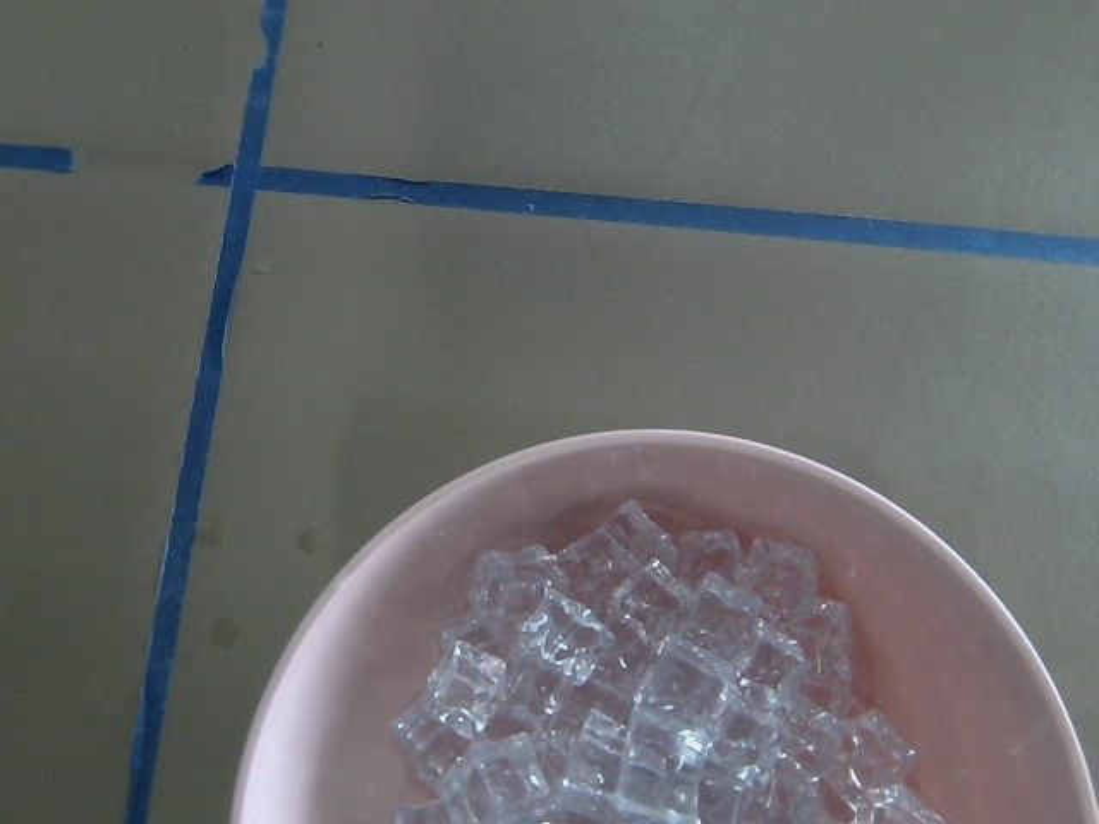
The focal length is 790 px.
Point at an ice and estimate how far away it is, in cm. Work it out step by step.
Position in the image: (467, 682)
Endpoints: (444, 721), (489, 654)
Span in the image = sqrt((489 - 444)^2 + (721 - 654)^2) = 81 px
Real span: about 2.3 cm
Depth = focal length * real span / span in the image = 790 * 2.3 / 81 = 22.4 cm
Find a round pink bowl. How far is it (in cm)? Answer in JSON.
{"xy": [945, 660], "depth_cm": 21.4}
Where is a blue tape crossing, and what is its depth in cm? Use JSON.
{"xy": [253, 129], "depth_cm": 31.7}
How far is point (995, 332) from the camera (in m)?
0.294
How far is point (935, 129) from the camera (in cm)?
30.5
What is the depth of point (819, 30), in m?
0.312
